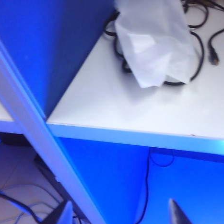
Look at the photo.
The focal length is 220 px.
Operator: How does the arm need to move the fingertips, in the gripper frame, to reach the crumpled white plastic bag at (x=152, y=41)?
A) right 24 mm / down 22 mm / forward 258 mm B) left 24 mm / down 22 mm / forward 258 mm C) left 24 mm / up 22 mm / forward 258 mm D) right 24 mm / up 22 mm / forward 258 mm
Robot: D)
